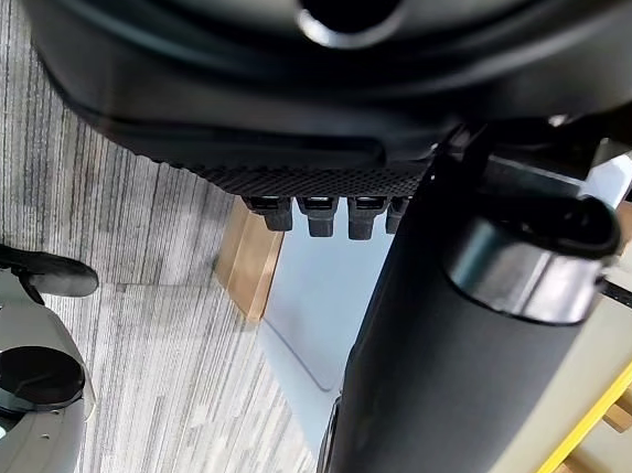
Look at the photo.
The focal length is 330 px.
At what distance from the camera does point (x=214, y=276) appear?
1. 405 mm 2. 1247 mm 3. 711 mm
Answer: 3
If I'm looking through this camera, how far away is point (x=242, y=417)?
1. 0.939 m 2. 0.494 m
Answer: 1
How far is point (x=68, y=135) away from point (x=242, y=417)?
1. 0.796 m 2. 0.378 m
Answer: 1
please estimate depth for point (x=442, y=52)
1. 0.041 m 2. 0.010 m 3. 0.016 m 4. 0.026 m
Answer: 1
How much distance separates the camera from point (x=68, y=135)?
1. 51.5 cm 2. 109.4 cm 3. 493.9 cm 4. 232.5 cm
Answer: 1
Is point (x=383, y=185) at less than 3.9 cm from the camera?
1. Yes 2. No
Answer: 2
